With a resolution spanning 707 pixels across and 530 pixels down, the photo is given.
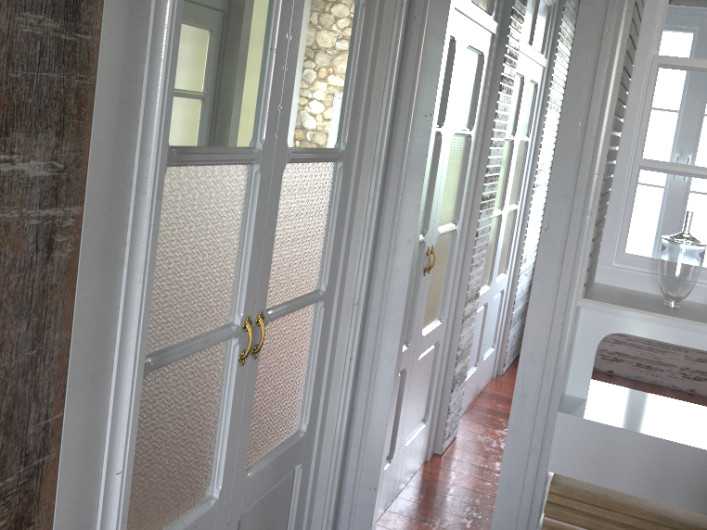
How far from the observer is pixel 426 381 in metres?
3.85

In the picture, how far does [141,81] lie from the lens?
4.32 feet

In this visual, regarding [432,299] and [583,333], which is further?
[432,299]

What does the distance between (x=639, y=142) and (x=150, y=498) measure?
5.95 ft

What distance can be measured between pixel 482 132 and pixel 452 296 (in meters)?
0.80

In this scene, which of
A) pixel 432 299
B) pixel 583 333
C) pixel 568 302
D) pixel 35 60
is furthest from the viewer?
pixel 432 299

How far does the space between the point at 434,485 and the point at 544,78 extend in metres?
2.73

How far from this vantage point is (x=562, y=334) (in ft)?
7.98

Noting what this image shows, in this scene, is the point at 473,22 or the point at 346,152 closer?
the point at 346,152

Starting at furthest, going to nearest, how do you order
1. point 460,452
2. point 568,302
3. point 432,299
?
point 460,452 > point 432,299 > point 568,302

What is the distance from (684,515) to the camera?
2448mm

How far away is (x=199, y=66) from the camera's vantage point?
61.9 inches

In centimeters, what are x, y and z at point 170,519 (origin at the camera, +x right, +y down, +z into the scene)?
(-40, 56, 184)

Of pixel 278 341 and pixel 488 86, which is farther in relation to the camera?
pixel 488 86

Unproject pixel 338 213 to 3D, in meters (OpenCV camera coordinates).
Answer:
(-0.04, -0.15, 2.37)

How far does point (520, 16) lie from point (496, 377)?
2.59 metres

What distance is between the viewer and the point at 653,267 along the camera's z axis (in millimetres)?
2640

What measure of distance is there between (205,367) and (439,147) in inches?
67.5

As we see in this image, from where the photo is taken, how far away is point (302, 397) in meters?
2.44

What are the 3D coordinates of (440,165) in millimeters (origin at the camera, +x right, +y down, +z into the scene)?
(351, -404, 3305)

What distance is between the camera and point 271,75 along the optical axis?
183 cm

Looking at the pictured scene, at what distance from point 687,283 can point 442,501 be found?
5.69 feet

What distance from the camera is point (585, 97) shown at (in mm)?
2323
